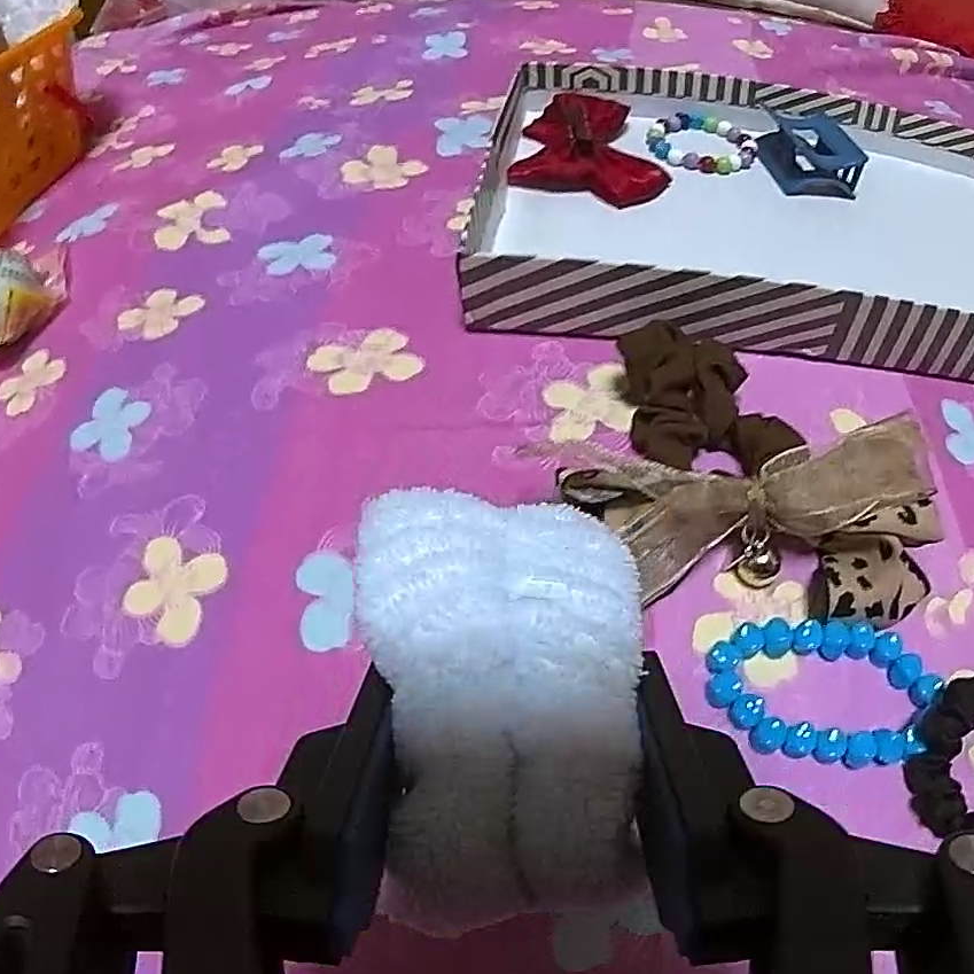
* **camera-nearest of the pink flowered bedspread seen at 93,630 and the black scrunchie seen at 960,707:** the black scrunchie
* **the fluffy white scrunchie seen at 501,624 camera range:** 4 inches
